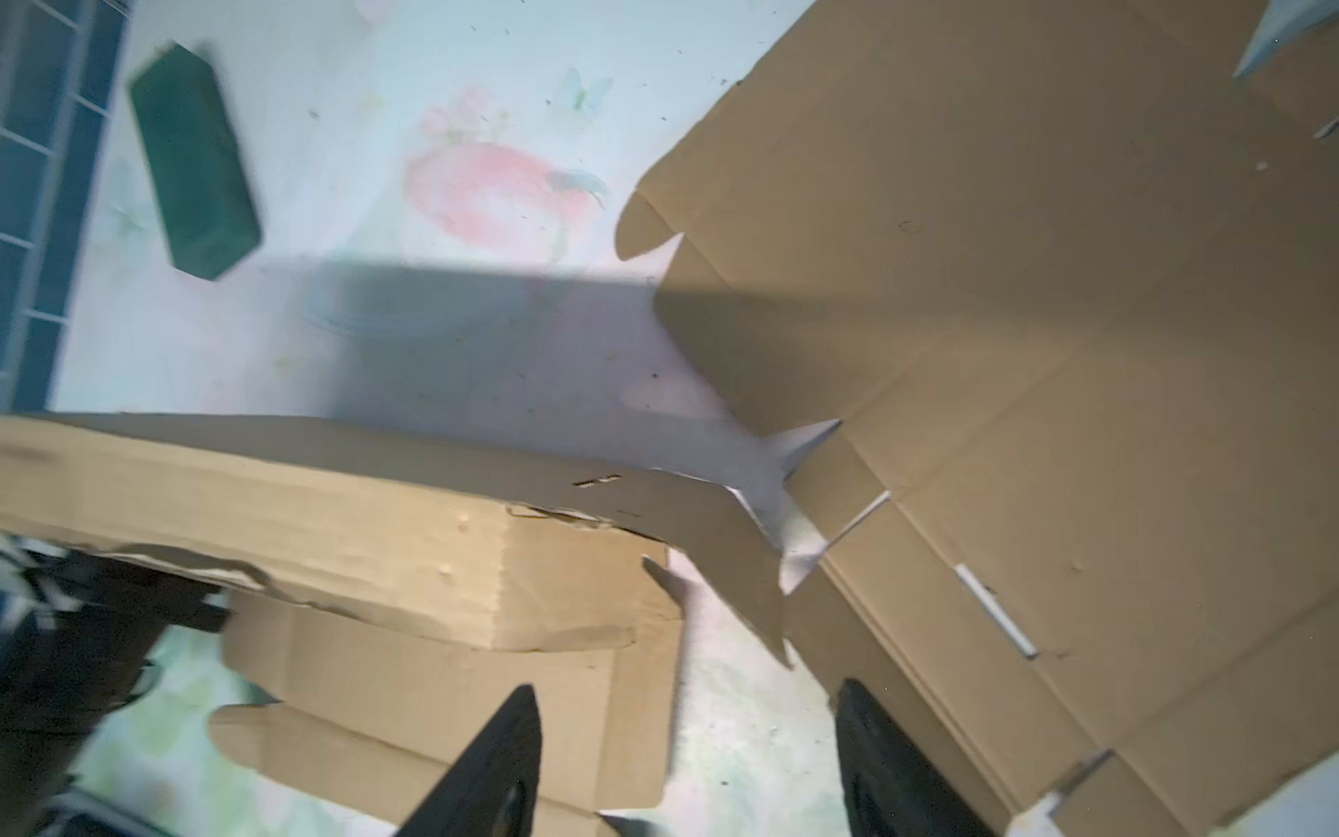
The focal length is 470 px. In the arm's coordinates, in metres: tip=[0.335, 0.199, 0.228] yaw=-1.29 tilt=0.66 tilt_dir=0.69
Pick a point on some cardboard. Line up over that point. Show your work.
Cardboard: pixel (1006, 257)
Going straight down, the gripper lands at: (773, 569)
Gap right in the picture ≈ 0.139 m
Gap up in the picture ≈ 0.170 m
Picture right, in the arm's axes = (cos(yaw), sin(yaw)) = (cos(-1.29), sin(-1.29)) = (0.277, -0.961)
Picture up, in the arm's axes = (-sin(yaw), cos(yaw)) = (0.961, 0.277)
Move = gap right × picture right + gap up × picture up = 0.139 × (0.277, -0.961) + 0.170 × (0.961, 0.277) = (0.202, -0.086) m
Goal = tip + move = (0.335, 0.199) + (0.202, -0.086) = (0.537, 0.113) m
Distance to move = √(0.202² + (-0.086)²) = 0.220 m
Lined up already (within 0.02 m)? 0.220 ≥ 0.02, so no
